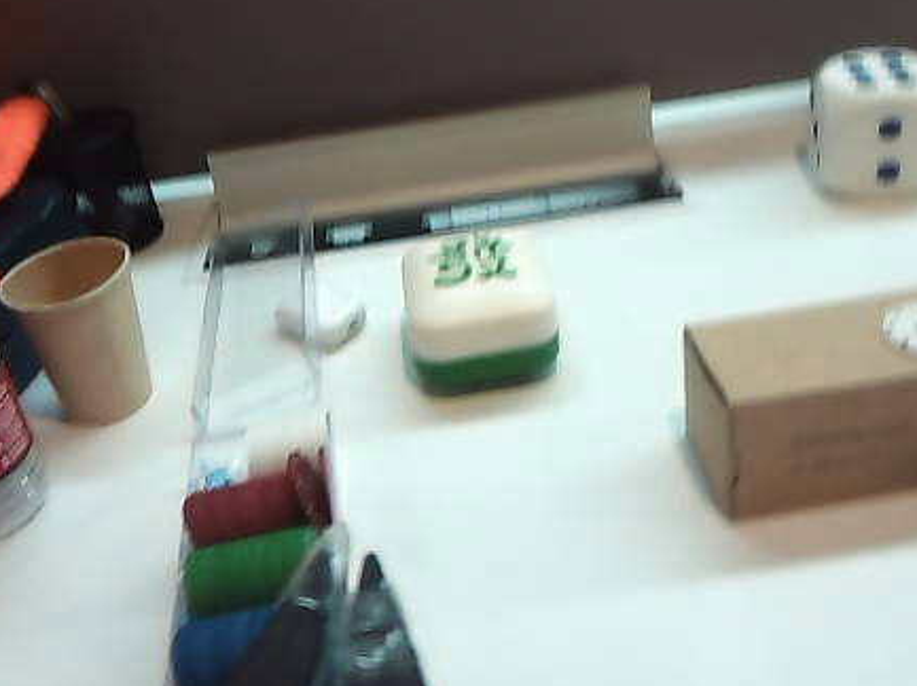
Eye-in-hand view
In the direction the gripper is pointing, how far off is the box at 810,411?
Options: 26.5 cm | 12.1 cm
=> 26.5 cm
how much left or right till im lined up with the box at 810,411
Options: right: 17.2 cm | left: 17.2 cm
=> right: 17.2 cm
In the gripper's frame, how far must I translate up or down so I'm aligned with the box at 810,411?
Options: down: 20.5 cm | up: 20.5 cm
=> down: 20.5 cm
